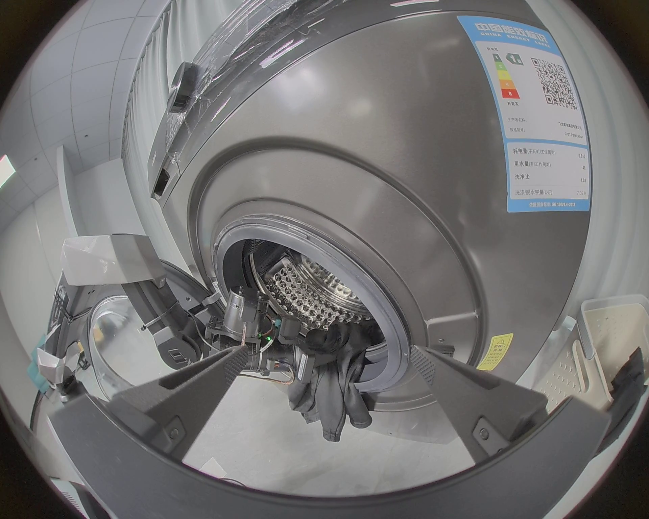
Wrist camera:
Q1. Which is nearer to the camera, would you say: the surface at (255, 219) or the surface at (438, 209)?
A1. surface at (438, 209)

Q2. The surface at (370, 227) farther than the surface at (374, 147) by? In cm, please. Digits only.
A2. 3.2

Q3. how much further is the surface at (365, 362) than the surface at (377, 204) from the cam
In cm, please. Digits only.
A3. 18.1

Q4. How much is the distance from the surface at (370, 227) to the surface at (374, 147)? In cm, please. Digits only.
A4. 5.1

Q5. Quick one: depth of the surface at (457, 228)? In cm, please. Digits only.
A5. 8.5

